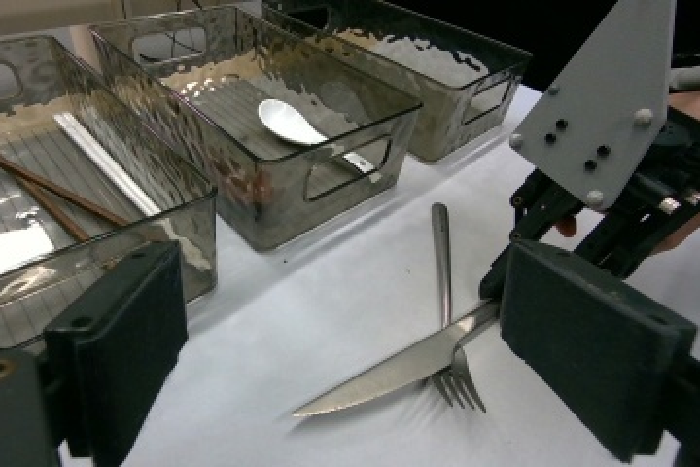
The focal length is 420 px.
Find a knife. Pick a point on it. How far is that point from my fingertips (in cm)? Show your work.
Where the fingertips would meet: pixel (346, 261), depth ≈ 11.4 cm
Knife: pixel (426, 355), depth ≈ 24.2 cm
Forward = object depth - fingertip depth = 24.2 - 11.4 = 12.8 cm
Right of the fingertips ≈ 5.7 cm
Down from the fingertips ≈ 6.2 cm
Distance = √(forward² + right² + down²) = √(12.8² + 5.7² + 6.2²) = 15.3 cm
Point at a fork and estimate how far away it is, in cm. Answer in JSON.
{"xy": [452, 382], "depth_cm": 23.4}
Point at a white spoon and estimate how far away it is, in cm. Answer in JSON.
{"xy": [284, 121], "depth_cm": 39.1}
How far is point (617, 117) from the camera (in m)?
0.165
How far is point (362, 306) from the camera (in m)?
0.270
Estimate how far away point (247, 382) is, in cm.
22.4
